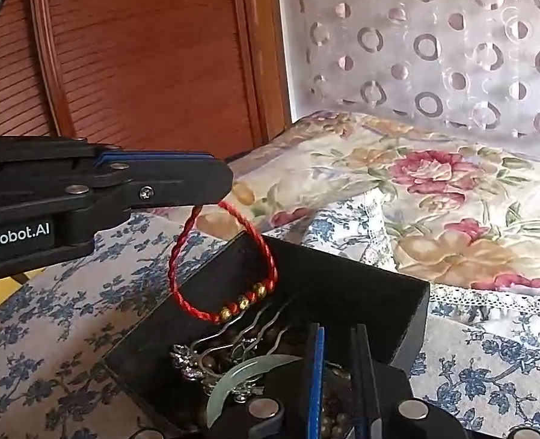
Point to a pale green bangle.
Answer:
(242,375)

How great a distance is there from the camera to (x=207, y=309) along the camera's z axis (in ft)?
0.748

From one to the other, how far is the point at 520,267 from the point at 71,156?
2.406 ft

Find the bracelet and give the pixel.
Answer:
(223, 273)

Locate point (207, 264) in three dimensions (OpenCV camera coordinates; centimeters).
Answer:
(-3.9, 2.7, 22.5)

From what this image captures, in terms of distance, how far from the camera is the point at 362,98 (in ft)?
6.706

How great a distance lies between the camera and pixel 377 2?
168.7cm

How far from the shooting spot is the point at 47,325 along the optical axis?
29.1 centimetres

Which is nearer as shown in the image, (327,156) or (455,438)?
(455,438)

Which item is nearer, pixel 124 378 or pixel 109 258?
pixel 124 378

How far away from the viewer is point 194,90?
1.113 meters

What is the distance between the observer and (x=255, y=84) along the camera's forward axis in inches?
51.59

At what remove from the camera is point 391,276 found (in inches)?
7.17

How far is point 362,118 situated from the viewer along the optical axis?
1332 mm

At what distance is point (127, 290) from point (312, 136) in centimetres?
103.6

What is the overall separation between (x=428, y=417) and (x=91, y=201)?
99 mm

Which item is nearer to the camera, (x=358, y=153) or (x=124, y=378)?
(x=124, y=378)

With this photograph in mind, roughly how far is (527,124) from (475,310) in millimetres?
1521

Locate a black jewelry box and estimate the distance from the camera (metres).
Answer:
[385,303], 0.188 metres

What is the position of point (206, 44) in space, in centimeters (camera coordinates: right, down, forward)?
(-22.3, -56.4, 109.7)
